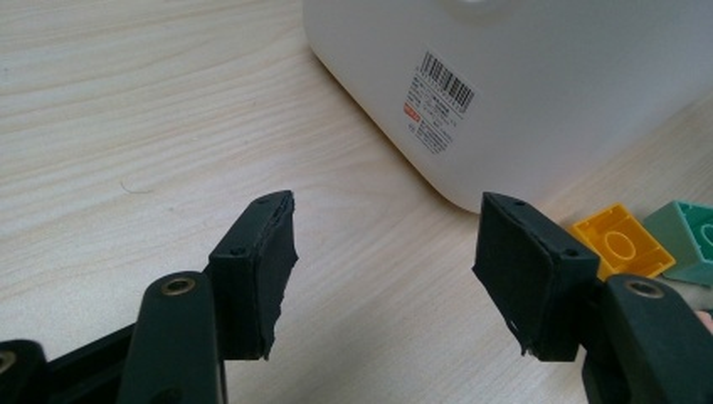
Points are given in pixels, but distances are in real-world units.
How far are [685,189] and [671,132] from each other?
0.164 ft

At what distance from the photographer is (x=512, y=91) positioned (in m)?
0.111

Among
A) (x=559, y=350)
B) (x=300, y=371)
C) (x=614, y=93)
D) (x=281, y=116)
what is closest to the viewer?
(x=559, y=350)

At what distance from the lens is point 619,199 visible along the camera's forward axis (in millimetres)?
195

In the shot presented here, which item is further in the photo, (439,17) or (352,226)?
(352,226)

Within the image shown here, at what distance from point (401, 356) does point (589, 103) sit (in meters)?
0.104

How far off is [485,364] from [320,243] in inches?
3.11

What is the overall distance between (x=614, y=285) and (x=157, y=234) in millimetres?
148

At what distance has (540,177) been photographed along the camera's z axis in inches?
5.36

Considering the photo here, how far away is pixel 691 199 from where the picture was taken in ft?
0.669

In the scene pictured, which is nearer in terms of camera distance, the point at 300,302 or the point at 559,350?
the point at 559,350

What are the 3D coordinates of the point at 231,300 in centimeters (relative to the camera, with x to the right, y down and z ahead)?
(-2.4, 1.9, 6.9)

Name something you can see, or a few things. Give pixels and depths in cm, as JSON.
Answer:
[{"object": "wooden table", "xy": [126, 127], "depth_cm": 17.0}]

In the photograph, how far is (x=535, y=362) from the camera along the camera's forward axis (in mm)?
140

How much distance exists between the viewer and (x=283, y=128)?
18.5 centimetres

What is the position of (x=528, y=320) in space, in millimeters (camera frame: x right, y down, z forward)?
(38, 26, 79)

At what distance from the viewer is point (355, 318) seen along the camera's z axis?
5.46 inches

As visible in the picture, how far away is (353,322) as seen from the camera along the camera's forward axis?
13.8cm
